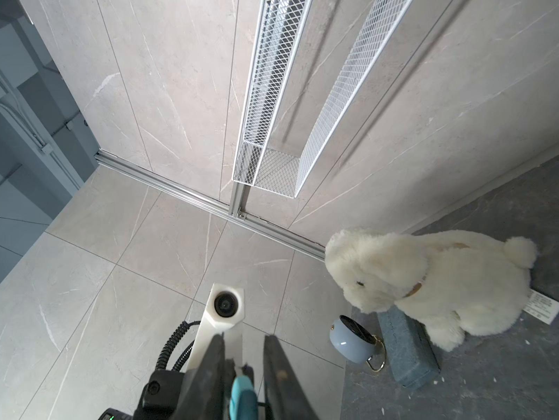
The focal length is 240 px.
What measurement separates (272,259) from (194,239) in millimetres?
265

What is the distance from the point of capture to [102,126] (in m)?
0.691

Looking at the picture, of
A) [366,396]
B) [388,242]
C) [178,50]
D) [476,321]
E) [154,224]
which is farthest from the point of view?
[154,224]

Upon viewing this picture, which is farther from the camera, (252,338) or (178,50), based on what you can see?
(252,338)

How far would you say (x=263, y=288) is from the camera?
0.732m

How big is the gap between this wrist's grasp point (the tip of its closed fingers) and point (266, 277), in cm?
67.4

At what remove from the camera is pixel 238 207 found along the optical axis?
2.529ft

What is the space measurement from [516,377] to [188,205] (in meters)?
0.787

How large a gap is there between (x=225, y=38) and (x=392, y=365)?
0.594 meters

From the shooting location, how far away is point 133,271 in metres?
0.647

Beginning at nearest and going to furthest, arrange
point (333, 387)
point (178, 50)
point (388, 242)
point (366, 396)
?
point (388, 242)
point (178, 50)
point (366, 396)
point (333, 387)

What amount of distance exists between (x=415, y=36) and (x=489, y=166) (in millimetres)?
231

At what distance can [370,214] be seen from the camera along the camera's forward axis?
0.613 metres

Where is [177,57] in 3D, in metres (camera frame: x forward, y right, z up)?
(0.439, -0.203, 0.280)

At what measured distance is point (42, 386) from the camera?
479 millimetres

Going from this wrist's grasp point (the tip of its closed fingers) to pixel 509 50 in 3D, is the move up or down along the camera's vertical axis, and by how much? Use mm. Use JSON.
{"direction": "up", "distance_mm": 224}

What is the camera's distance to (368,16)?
12.73 inches

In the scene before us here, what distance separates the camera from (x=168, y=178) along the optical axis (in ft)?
2.609

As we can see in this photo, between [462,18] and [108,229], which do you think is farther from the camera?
[108,229]

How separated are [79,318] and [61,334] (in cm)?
5.0

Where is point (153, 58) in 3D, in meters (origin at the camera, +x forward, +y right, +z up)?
(0.452, -0.260, 0.292)

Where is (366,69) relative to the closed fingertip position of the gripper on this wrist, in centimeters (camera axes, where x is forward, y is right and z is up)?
(16.9, 10.2, 18.8)

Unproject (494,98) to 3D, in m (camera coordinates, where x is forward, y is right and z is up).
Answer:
(0.355, 0.279, 0.136)

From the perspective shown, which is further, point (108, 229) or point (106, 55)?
point (108, 229)

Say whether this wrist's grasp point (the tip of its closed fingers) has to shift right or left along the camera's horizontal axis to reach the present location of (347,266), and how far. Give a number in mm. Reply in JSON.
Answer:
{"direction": "right", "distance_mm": 103}

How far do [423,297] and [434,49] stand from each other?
0.982 ft

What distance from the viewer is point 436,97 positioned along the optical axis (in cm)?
37.8
